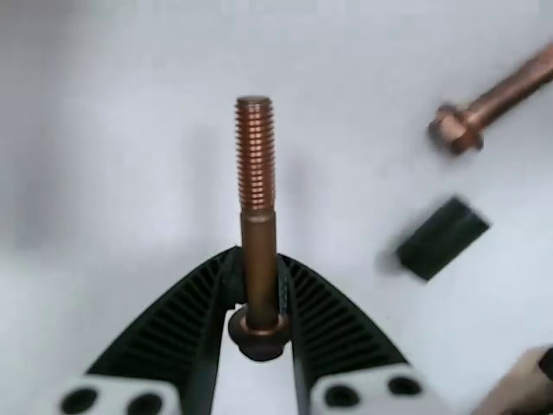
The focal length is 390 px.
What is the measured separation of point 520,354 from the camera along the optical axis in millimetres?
197

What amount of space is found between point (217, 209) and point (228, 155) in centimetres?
2.4

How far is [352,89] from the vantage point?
138mm

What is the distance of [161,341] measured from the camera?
0.09 metres

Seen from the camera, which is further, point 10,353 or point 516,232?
point 10,353

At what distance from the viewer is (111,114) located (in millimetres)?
141

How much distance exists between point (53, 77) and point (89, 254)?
7.2 cm

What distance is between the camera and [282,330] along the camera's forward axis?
119 mm

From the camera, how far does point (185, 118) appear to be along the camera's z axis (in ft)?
0.47

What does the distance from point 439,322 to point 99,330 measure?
0.529 ft

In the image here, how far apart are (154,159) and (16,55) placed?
5.6 cm

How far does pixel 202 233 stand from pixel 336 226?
0.06 metres

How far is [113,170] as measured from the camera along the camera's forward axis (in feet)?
0.49

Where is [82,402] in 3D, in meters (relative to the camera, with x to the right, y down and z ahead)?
(-0.036, 0.036, 0.072)

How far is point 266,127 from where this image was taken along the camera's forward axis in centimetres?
9.9

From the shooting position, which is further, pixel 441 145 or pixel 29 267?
pixel 29 267

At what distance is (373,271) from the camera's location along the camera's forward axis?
173mm

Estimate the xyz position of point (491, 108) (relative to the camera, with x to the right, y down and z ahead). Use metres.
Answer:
(0.071, -0.032, 0.129)

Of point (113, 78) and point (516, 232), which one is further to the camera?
point (516, 232)

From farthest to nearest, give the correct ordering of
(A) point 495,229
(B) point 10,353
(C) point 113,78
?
1. (B) point 10,353
2. (A) point 495,229
3. (C) point 113,78

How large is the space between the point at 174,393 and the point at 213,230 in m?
0.09

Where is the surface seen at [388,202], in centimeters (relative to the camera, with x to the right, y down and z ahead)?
(4.5, -0.2, 15.8)

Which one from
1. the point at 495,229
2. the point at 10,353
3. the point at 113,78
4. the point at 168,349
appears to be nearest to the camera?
the point at 168,349
